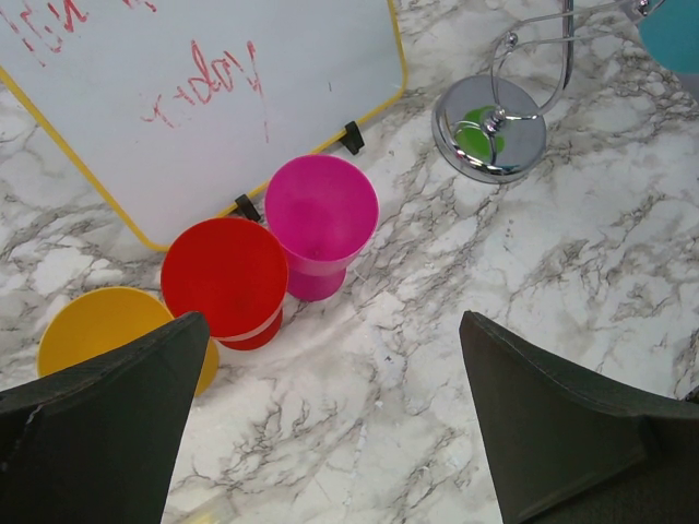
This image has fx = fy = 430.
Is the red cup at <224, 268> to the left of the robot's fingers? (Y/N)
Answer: Y.
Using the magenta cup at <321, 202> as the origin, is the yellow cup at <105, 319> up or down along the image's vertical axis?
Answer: Down.
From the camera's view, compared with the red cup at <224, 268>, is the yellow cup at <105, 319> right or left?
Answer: Left.
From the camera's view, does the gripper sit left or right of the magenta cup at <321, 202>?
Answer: Right.
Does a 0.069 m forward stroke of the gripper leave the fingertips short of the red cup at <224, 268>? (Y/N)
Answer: Y.
